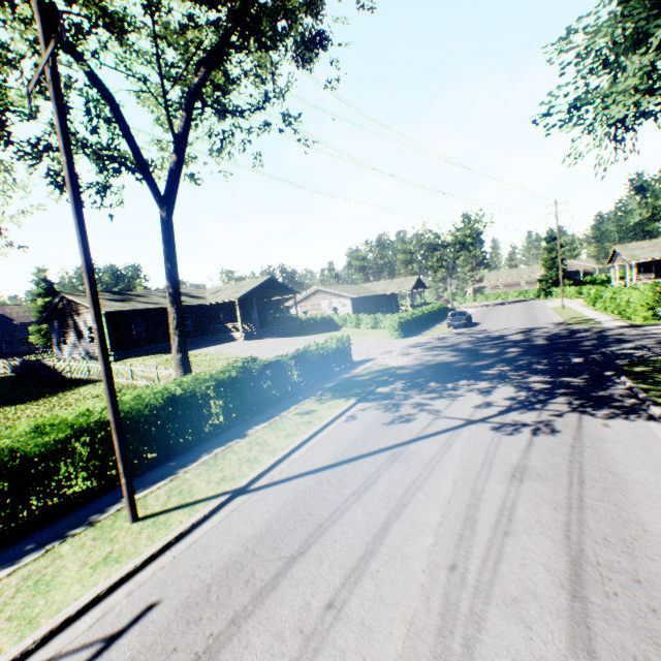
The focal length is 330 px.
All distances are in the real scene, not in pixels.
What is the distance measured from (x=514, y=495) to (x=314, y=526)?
381 cm

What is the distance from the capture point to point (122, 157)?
12836 mm

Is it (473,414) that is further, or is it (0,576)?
(473,414)

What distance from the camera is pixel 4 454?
22.3 feet

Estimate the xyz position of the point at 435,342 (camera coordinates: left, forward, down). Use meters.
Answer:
(-8.10, 25.53, 0.92)

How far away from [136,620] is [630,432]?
10.7m

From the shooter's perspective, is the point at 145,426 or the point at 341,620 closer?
the point at 341,620

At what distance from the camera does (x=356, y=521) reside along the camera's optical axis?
19.9ft

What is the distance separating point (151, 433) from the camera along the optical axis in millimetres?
9492

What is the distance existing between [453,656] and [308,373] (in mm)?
13095

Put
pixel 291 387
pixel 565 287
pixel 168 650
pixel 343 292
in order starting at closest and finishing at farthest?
1. pixel 168 650
2. pixel 291 387
3. pixel 343 292
4. pixel 565 287

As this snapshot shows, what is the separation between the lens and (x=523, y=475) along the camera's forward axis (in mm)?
6832

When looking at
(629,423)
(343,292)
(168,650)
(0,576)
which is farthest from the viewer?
(343,292)

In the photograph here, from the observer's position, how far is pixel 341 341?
2036 centimetres

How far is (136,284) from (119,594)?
6985cm

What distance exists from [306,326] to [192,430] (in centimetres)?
3473

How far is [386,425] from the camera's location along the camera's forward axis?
1045 centimetres

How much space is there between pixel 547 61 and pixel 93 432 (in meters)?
14.1

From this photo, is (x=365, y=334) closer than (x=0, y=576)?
No

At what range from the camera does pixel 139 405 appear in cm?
920

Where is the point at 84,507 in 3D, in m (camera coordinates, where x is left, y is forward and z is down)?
(5.66, 7.59, 4.07)

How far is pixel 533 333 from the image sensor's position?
79.2 ft

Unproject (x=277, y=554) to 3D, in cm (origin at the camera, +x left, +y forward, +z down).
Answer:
(89, 551, 373)
